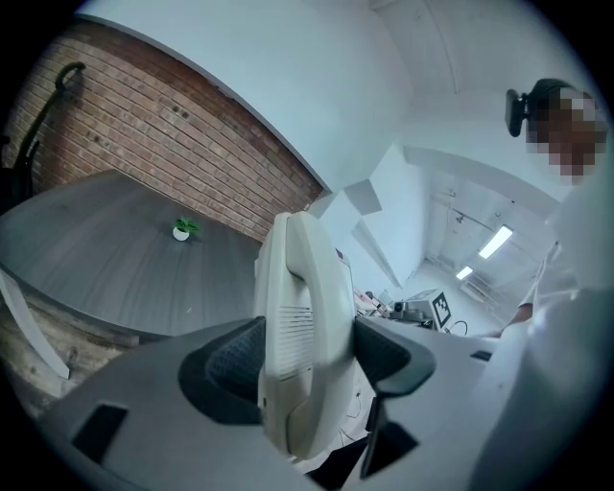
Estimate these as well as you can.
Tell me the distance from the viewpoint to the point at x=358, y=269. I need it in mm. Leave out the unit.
2238

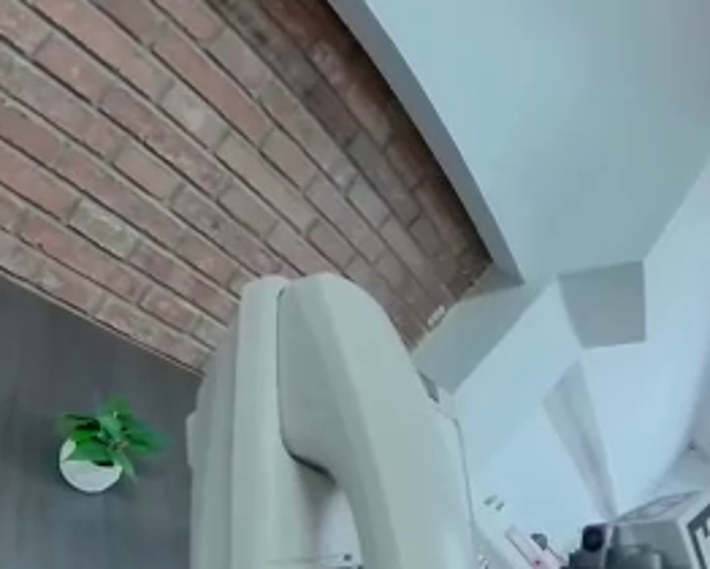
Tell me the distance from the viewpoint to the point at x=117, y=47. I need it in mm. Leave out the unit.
546

